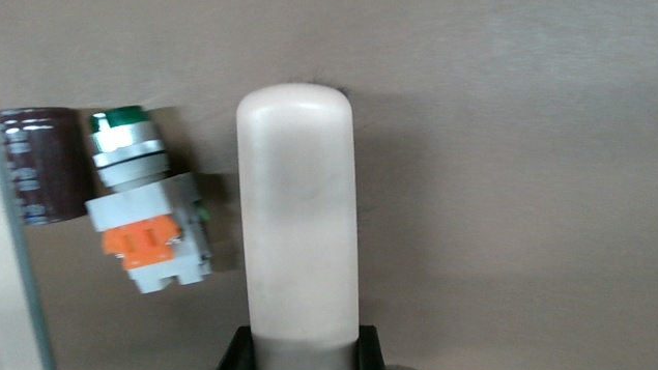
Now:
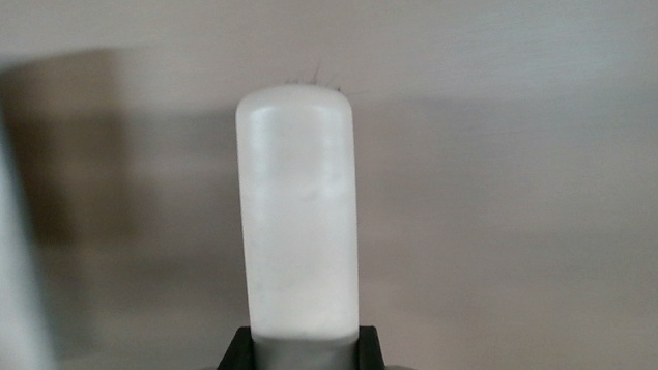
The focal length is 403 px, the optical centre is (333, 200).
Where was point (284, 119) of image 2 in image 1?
moved
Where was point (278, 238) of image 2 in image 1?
moved
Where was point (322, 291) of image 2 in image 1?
moved
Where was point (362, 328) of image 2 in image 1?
on the gripper
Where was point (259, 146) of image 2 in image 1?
moved
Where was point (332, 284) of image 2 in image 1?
moved
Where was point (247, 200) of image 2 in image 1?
moved
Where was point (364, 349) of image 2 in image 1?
on the gripper
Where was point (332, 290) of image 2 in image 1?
moved
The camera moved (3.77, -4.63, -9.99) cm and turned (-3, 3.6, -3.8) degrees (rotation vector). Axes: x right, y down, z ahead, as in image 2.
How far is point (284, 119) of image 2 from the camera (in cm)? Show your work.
Same point in image 1: it moved, so can't triangulate
Depth by eye ≈ 13.4 cm
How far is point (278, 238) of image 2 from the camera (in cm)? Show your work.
Same point in image 1: it moved, so can't triangulate
Depth by eye ≈ 13.8 cm
